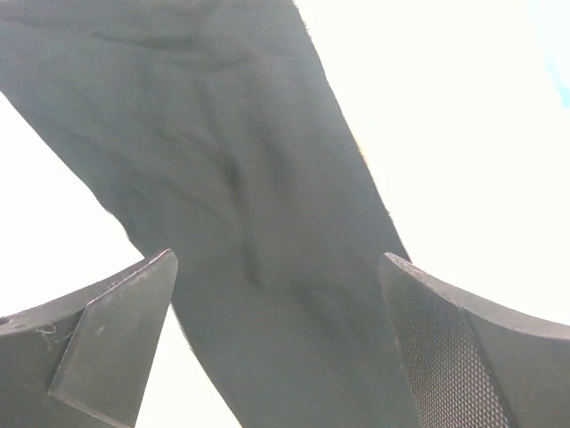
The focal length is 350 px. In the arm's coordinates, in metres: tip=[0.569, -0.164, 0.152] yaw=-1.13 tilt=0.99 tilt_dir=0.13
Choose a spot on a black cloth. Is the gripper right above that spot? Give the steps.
Black cloth: pixel (267, 223)
Spot straight below the gripper: (199, 246)
Gap right in the image: about 0.058 m
Gap up in the image: about 0.020 m
Image right, in the arm's axes = (cos(yaw), sin(yaw)) = (cos(-1.13), sin(-1.13)) = (0.427, -0.904)
Image up, in the arm's axes = (-sin(yaw), cos(yaw)) = (0.904, 0.427)
Move = gap right * image right + gap up * image up = 0.058 * (0.427, -0.904) + 0.020 * (0.904, 0.427) = (0.043, -0.044) m
Target = tip + move = (0.569, -0.164) + (0.043, -0.044) = (0.612, -0.208) m
Length of the move = sqrt(0.043^2 + (-0.044)^2) = 0.062 m
Lined up (within 0.02 m)? 0.062 >= 0.02, so no
